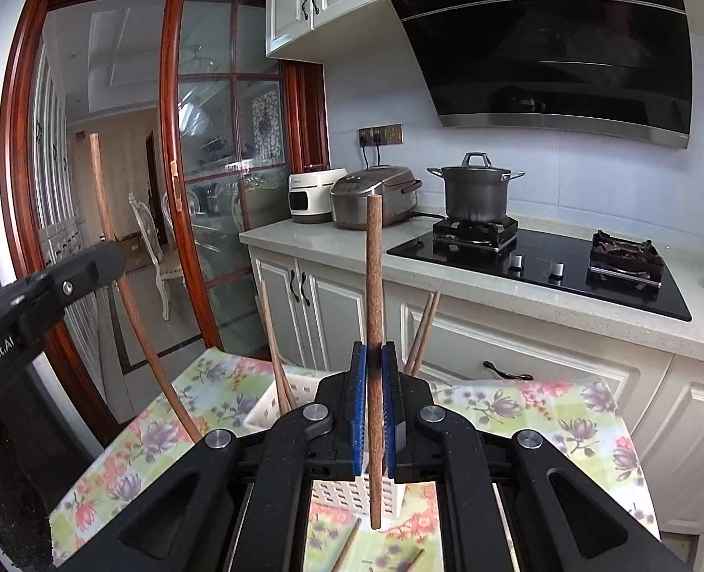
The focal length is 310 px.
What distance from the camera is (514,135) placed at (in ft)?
2.977

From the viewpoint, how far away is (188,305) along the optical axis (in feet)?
8.727

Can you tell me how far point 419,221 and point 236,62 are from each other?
120.1 centimetres

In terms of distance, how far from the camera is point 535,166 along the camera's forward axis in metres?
0.900

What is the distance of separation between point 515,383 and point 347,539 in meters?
0.362

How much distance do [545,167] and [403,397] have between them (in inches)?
43.80

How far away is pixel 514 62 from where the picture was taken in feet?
2.121

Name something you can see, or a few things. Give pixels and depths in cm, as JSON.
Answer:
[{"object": "basket", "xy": [352, 496], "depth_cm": 27.1}]

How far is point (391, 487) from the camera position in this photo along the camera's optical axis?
0.795ft

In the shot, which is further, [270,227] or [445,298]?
[270,227]

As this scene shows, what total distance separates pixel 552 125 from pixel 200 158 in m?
1.415

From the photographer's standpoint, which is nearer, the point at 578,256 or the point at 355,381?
the point at 355,381

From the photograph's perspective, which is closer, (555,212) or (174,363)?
(555,212)

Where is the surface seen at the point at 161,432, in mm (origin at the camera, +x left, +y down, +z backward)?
(324, 246, -409)

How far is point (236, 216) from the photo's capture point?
1.450 metres

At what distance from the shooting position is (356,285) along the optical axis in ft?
2.954

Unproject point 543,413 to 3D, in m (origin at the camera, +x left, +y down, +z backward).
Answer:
(-0.288, 0.199, -0.381)

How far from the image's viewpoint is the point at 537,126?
30.38 inches
